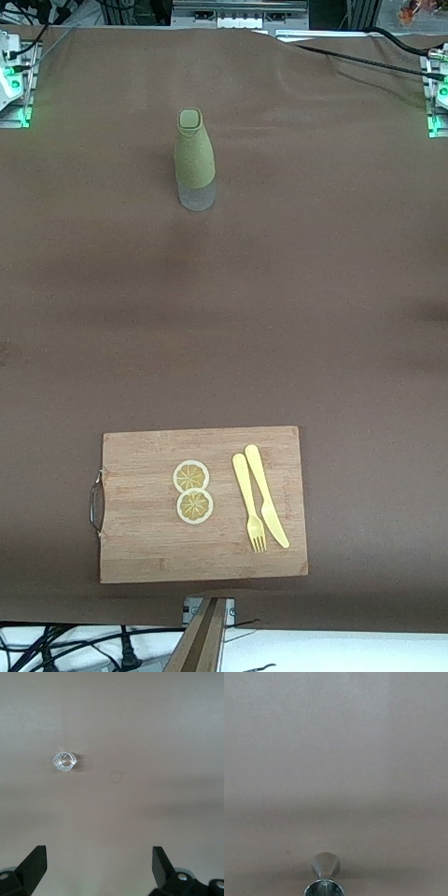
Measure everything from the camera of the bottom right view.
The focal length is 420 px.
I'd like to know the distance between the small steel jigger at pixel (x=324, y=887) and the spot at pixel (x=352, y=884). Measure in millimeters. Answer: ~112 millimeters
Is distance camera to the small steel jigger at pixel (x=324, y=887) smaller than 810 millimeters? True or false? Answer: True
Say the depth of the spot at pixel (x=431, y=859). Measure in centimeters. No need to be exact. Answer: ~59 centimeters
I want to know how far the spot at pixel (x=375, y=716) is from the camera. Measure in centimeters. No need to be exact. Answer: ~56 centimeters
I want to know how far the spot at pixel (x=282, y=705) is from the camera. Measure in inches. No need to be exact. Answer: ~22 inches
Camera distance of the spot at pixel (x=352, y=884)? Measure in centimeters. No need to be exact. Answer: ~59 centimeters
